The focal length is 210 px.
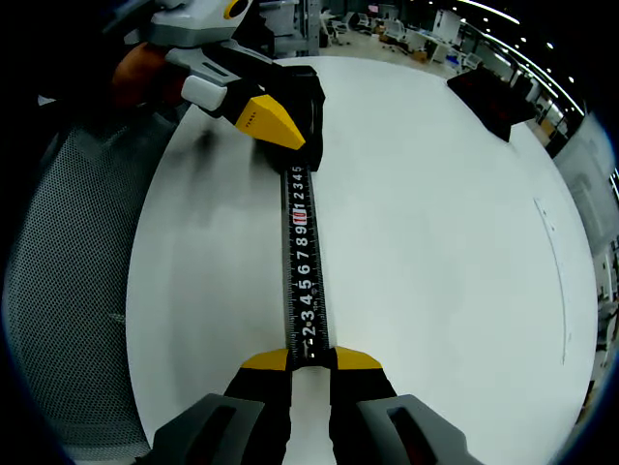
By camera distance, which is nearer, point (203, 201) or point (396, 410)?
point (396, 410)

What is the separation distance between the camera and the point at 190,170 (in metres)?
0.185

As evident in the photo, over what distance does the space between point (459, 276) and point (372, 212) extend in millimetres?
96

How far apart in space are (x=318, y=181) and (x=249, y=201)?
0.063 meters

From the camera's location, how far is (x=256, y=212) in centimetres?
16.3

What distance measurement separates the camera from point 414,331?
128 mm

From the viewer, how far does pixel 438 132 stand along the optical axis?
0.679 ft

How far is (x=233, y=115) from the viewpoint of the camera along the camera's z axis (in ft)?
0.372

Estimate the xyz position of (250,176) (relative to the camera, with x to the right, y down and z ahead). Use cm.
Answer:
(-5.6, -6.4, 17.7)

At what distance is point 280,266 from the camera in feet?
0.482

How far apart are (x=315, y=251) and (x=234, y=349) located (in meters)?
0.090

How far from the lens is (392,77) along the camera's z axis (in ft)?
0.872

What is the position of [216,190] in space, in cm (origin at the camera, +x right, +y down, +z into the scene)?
(-9.0, -5.3, 17.3)

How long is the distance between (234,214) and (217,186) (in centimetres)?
4.1

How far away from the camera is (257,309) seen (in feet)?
0.446

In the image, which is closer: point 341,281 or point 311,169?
point 341,281

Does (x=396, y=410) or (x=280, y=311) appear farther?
(x=280, y=311)

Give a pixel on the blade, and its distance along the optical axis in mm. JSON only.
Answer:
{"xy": [301, 252], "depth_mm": 127}
